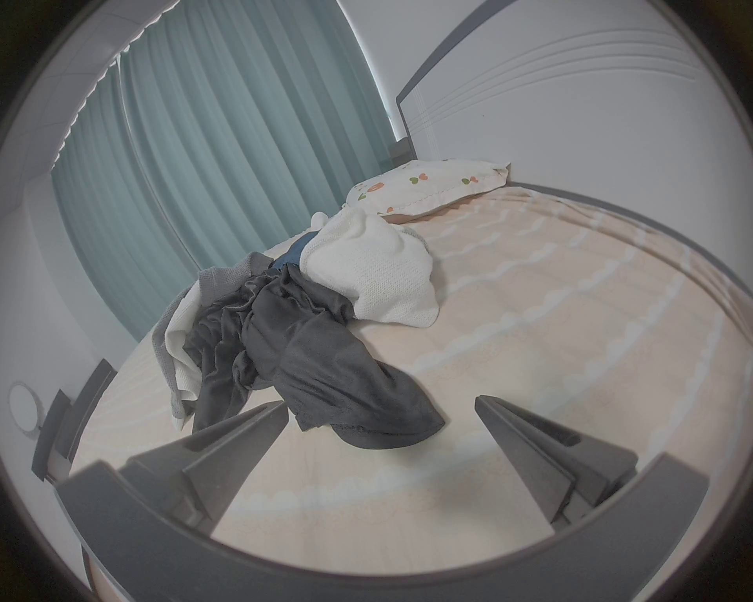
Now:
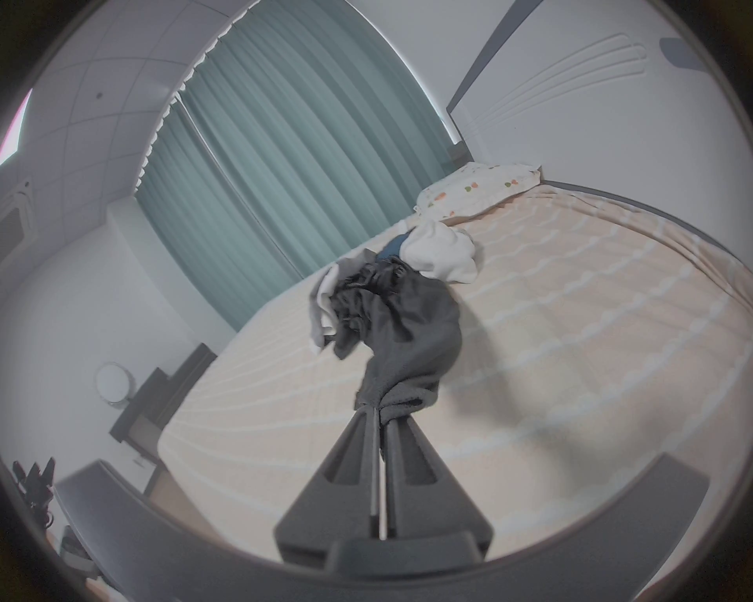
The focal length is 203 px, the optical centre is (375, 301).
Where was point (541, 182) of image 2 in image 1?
[508, 184]
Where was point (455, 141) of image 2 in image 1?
[399, 138]
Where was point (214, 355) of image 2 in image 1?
[114, 374]
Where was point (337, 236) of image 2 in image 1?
[254, 237]
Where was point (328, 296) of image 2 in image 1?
[184, 334]
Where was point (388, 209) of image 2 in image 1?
[314, 206]
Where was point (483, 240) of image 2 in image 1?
[439, 249]
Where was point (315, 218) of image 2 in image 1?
[227, 211]
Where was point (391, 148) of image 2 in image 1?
[326, 138]
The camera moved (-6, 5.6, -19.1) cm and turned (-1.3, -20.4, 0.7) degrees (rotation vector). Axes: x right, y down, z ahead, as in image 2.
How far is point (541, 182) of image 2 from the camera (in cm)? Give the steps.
Same point in image 1: (508, 184)
Lens distortion: too large to triangulate
Depth ≈ 46.1 cm
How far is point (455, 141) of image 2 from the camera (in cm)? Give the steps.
Same point in image 1: (399, 138)
Lens distortion: too large to triangulate
Depth ≈ 110.7 cm
